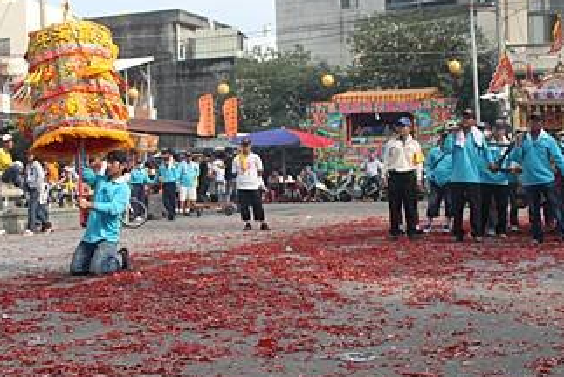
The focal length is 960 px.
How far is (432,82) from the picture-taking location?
3926cm

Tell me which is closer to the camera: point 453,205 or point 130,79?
point 453,205

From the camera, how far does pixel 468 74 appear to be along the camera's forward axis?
38.4 meters

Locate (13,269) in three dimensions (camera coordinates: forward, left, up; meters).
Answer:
(11.22, 3.19, -0.96)

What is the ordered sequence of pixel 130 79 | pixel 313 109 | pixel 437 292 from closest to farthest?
pixel 437 292 → pixel 313 109 → pixel 130 79

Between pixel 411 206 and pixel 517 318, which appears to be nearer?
pixel 517 318

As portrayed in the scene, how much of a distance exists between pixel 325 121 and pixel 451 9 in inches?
411

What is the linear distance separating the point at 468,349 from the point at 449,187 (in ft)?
27.1

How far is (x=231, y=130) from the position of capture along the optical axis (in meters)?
38.8

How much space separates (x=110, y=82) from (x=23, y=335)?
504 centimetres

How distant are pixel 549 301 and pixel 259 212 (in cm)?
961

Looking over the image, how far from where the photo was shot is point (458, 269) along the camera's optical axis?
1047cm

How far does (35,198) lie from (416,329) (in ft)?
40.8

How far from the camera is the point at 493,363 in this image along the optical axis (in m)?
5.81

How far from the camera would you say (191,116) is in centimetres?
5308

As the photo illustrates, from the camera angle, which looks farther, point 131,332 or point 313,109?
point 313,109

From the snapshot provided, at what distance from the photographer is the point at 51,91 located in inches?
435

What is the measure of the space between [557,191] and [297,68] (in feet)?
105

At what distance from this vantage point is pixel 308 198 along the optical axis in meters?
34.3

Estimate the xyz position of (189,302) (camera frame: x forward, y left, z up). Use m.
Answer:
(8.24, 0.80, -0.99)

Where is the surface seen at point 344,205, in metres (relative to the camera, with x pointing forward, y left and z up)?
(30.24, -1.94, -0.52)

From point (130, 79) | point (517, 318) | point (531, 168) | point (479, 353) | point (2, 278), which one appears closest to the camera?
point (479, 353)

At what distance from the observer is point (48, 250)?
13.9 metres
